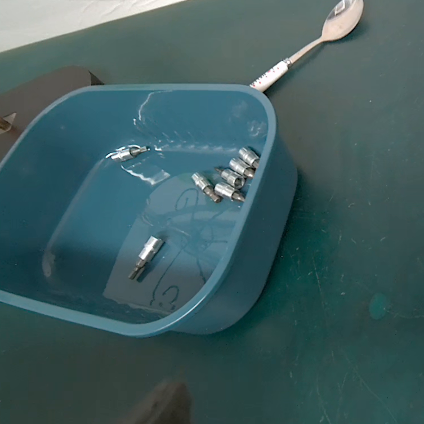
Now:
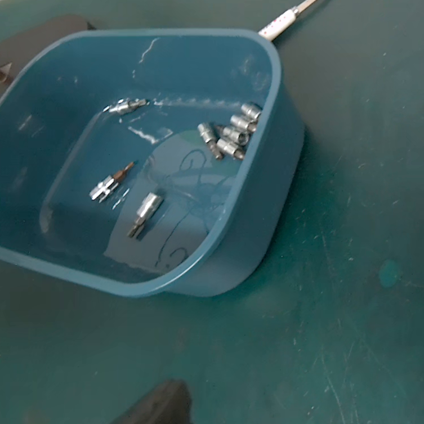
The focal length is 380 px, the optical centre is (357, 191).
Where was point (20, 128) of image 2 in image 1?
[26, 177]
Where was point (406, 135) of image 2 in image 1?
[391, 176]
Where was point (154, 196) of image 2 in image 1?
[154, 239]
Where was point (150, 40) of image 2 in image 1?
[150, 93]
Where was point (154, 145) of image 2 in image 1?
[152, 187]
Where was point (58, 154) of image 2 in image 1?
[62, 199]
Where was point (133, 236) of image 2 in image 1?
[134, 278]
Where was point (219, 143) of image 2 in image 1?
[217, 188]
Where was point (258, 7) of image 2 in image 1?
[252, 58]
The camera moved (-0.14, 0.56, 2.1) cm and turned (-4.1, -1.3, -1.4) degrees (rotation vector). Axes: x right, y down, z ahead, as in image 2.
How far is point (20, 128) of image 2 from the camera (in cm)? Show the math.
Same point in image 1: (26, 177)
Lens distortion: small
Corrected for the turn = (26, 177) rotated by (4.1, 1.3, 1.4) degrees = (40, 142)
Parallax in x = 40 - 20 = 20 px
Pixels from centre = 40 - 357 = -317 px
Depth = (focal length · move right - pixels from centre · move ahead) / parallax = (380 · (-0.14) - (-317) · 2.1) / 20 = (-53.2 - (-665.7)) / 20 = 612.5 / 20 = 30.6 cm
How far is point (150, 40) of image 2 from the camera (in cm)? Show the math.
Same point in image 1: (150, 93)
Lens distortion: small, but non-square pixels can throw off triangulation
Depth ≈ 27.8 cm
